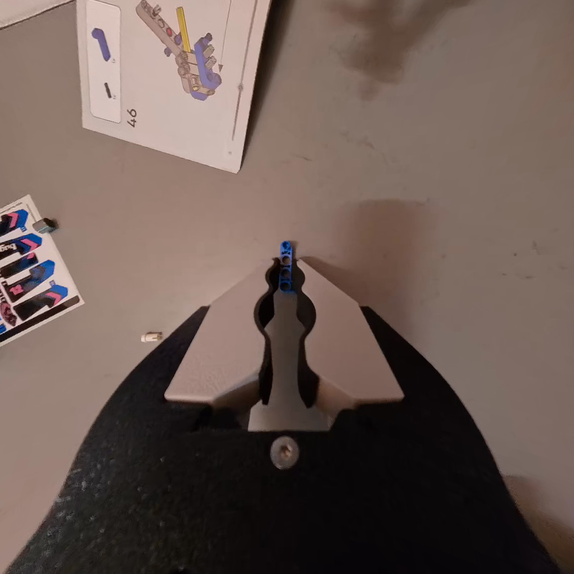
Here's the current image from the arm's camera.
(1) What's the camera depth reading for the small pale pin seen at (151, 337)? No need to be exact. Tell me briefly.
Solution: I'd say 0.15 metres.
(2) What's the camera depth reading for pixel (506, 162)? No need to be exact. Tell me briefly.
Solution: I'd say 0.15 metres.
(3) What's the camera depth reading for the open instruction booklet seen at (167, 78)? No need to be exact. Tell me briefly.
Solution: I'd say 0.14 metres.
